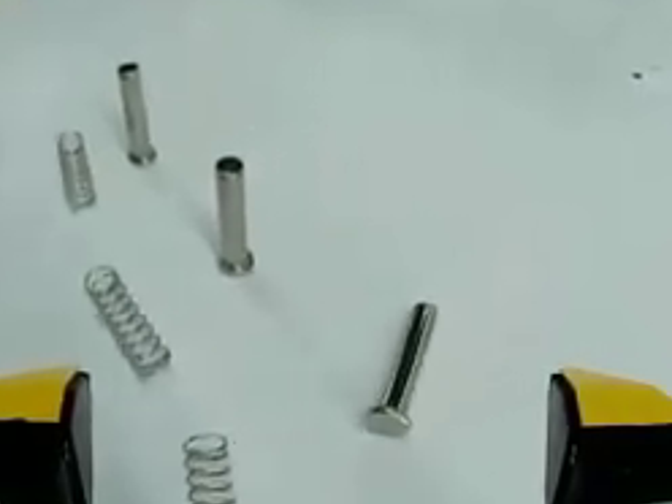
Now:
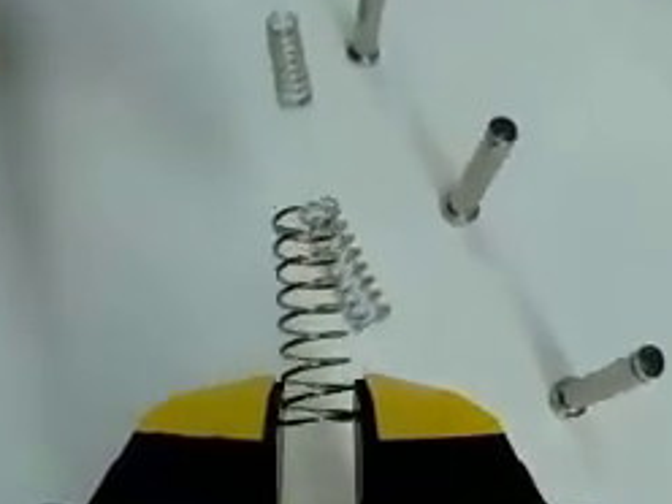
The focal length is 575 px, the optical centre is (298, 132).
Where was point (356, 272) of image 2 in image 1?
[137, 330]
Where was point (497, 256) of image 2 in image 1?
[278, 295]
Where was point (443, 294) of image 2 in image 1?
[225, 337]
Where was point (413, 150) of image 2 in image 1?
[188, 223]
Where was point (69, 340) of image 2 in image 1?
out of view
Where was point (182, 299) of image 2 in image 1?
out of view
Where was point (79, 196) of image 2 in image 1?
out of view
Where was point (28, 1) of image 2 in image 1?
out of view
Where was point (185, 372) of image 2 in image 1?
out of view
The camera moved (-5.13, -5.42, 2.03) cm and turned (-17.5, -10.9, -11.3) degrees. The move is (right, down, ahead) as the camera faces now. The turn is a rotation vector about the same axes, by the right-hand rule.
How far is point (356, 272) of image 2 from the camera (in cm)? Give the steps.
Same point in image 1: (137, 330)
Lens distortion: too large to triangulate
Depth by eye ≈ 22.0 cm
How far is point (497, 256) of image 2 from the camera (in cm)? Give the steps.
Same point in image 1: (278, 295)
Lens distortion: too large to triangulate
Depth by eye ≈ 22.5 cm
